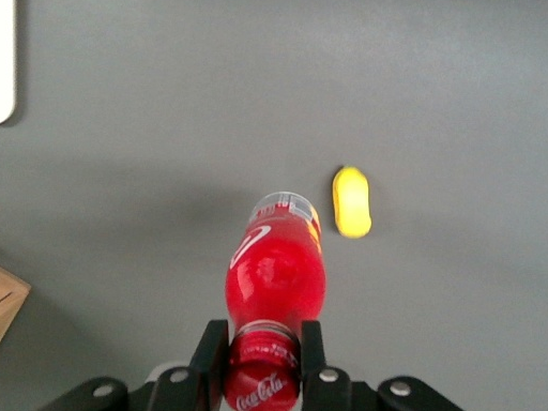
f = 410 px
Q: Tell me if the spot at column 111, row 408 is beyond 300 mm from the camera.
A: no
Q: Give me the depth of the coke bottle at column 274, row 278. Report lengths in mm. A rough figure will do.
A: 184 mm
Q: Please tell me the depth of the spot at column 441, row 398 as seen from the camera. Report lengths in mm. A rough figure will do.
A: 97 mm
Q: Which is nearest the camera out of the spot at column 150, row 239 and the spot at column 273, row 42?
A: the spot at column 273, row 42
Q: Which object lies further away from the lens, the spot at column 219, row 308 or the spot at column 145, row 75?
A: the spot at column 219, row 308
